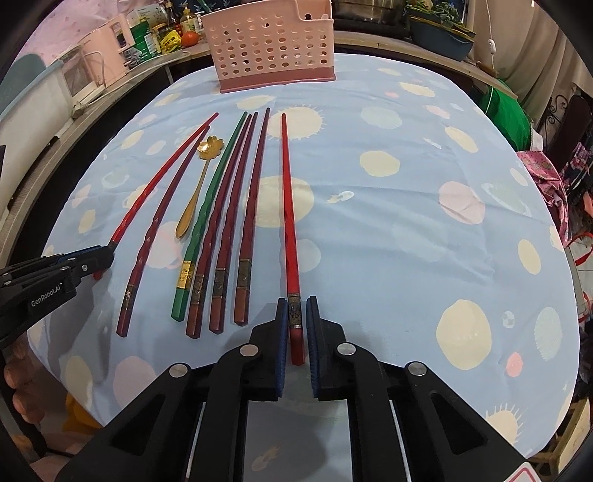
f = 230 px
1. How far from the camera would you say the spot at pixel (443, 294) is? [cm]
12.2 cm
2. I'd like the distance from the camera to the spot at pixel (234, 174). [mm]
187 mm
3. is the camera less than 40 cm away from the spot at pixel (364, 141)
yes
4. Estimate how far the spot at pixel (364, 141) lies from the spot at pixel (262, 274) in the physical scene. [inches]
6.1 in
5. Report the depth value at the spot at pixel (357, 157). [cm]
18.3 cm
